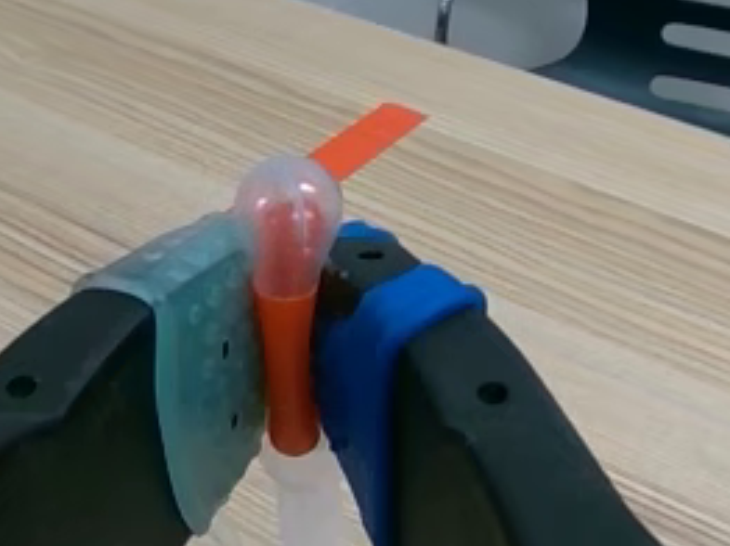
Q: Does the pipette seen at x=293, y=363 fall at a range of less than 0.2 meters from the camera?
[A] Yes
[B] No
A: A
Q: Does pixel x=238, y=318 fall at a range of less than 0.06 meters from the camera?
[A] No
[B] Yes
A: A
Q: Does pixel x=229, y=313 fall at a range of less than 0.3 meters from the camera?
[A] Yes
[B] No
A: A
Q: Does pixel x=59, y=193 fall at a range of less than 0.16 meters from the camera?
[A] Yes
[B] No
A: B
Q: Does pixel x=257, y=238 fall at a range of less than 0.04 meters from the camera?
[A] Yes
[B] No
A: B
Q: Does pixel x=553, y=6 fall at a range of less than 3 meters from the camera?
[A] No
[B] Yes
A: B
